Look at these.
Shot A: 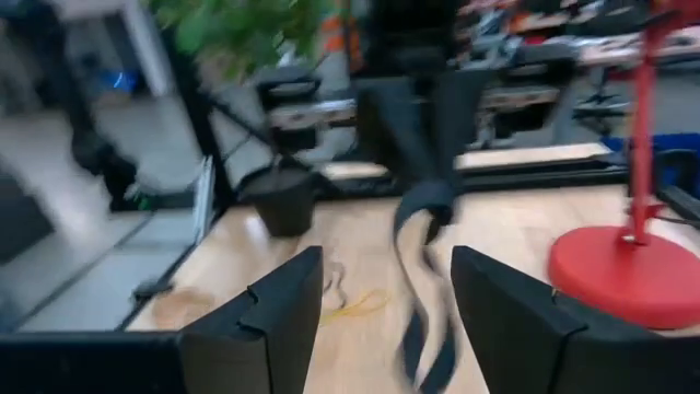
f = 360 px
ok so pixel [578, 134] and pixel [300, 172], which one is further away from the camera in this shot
pixel [578, 134]
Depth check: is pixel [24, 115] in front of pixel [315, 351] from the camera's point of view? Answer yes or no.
no
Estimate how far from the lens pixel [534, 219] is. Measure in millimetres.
523 millimeters
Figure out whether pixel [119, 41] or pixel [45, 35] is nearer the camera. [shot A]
pixel [45, 35]
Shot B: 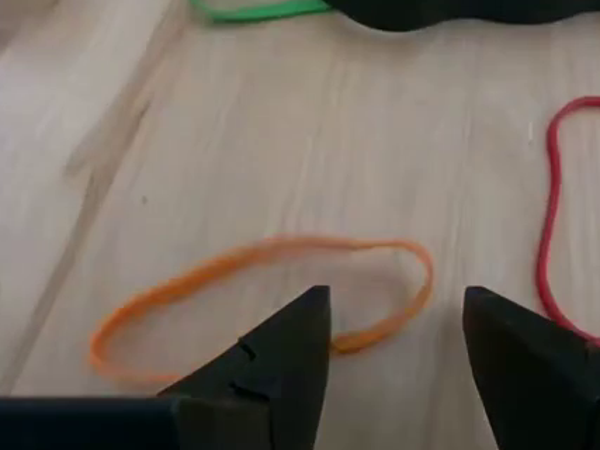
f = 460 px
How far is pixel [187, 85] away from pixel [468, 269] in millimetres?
97 millimeters
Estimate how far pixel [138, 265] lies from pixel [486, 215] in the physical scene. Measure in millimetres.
93 millimeters
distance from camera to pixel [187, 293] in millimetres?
115 millimeters
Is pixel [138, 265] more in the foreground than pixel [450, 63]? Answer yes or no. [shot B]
yes
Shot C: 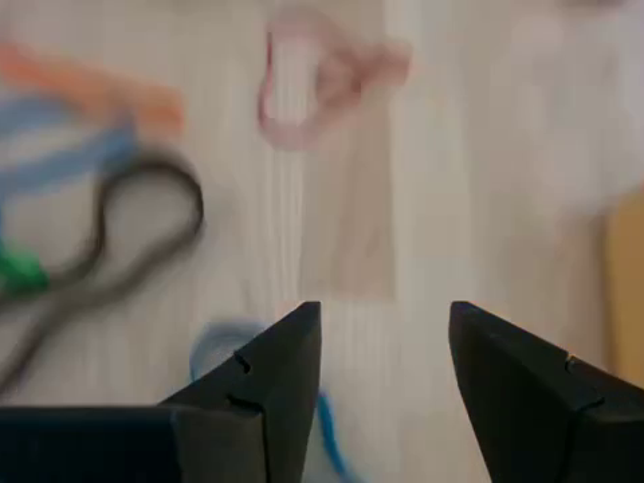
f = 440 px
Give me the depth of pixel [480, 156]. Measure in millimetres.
239 millimeters
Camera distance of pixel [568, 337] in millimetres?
218 millimeters
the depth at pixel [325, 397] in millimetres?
182 millimeters
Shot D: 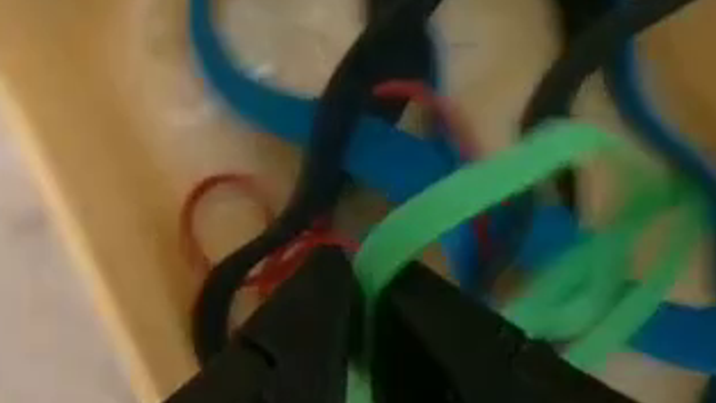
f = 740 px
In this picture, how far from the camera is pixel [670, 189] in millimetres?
165 millimeters
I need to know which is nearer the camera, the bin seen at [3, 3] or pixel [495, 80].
the bin seen at [3, 3]
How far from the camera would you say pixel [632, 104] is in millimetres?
165 millimeters
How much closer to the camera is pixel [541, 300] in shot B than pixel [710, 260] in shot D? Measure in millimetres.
57 millimeters
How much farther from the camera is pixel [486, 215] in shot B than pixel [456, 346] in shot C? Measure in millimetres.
22 millimeters
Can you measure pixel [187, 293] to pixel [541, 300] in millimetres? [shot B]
91 millimeters
